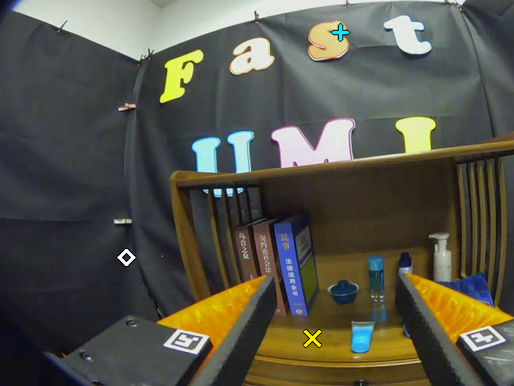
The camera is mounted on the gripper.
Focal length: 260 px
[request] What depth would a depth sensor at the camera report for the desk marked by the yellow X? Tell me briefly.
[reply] It's roughly 0.440 m from the lens.
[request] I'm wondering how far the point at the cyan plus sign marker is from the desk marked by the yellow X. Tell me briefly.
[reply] The distance is about 1.347 m.
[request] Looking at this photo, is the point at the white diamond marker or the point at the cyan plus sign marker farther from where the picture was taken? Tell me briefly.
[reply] The point at the white diamond marker is deeper.
